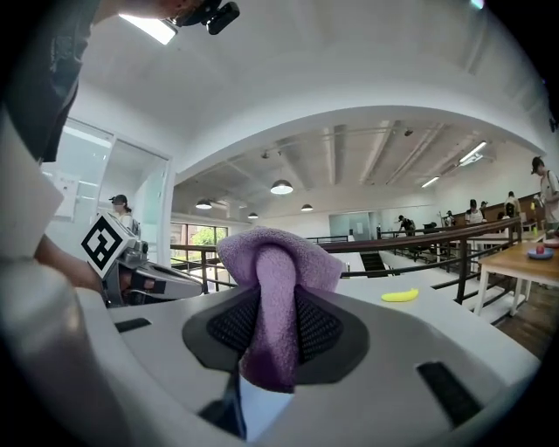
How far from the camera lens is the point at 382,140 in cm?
285.0

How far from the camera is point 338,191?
20.962 ft

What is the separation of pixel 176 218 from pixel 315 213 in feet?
20.785

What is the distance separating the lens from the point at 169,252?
164.2cm

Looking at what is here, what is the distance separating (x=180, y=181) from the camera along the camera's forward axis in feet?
6.947

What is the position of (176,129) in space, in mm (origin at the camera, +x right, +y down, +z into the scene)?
(-1856, -1704, 1753)

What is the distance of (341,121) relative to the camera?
109.3 centimetres

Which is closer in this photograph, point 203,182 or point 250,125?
point 250,125

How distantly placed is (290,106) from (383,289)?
5.863 feet

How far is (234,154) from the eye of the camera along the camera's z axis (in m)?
1.608

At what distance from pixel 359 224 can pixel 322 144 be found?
14.792 feet

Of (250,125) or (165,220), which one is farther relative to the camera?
(165,220)

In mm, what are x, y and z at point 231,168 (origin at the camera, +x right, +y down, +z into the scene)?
(-1745, -1982, 4506)

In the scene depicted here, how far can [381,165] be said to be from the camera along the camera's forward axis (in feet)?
13.813

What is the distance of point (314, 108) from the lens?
1.065 meters

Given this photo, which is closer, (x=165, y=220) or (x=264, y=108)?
(x=264, y=108)

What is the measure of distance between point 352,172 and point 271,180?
144.86 inches
